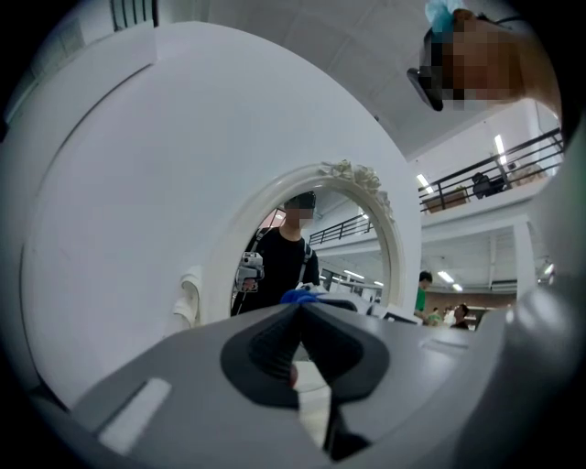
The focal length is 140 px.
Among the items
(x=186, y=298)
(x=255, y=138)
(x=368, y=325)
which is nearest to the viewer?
(x=368, y=325)

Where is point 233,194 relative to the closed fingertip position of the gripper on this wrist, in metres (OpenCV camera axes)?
(-0.134, -0.136, 0.155)

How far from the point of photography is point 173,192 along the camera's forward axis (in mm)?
226

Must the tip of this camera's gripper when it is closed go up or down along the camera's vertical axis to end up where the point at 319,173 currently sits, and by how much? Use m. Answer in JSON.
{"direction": "up", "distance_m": 0.204}

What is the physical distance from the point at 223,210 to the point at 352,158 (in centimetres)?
45.0

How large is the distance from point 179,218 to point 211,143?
0.197 metres

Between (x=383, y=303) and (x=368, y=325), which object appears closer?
(x=368, y=325)

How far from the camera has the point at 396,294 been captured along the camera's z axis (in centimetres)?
36.4

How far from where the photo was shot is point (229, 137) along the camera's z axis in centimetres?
28.7

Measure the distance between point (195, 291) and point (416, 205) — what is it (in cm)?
95.5

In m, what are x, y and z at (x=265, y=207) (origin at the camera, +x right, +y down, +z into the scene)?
(-0.058, -0.053, 0.260)

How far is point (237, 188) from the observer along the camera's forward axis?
269mm

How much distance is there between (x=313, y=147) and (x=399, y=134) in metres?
4.357

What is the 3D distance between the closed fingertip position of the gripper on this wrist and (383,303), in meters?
0.430

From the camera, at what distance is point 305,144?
1.178 feet

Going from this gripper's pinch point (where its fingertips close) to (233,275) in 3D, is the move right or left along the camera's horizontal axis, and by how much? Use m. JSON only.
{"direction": "left", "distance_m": 0.117}

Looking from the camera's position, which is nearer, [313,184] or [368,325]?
[368,325]

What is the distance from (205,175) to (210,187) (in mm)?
33

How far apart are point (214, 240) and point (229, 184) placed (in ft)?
0.396

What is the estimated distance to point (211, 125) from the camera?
0.277 metres

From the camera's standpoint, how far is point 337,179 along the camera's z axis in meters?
0.343

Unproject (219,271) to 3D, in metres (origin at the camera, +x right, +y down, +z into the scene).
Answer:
(-0.132, 0.064, 0.219)

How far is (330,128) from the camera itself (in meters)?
0.428

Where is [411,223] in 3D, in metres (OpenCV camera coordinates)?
(0.541, -0.051, 0.533)

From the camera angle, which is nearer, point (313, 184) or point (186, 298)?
point (186, 298)

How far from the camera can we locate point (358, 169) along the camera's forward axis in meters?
0.354

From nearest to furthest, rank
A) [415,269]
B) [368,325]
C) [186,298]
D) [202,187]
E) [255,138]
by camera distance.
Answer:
[368,325]
[186,298]
[202,187]
[255,138]
[415,269]
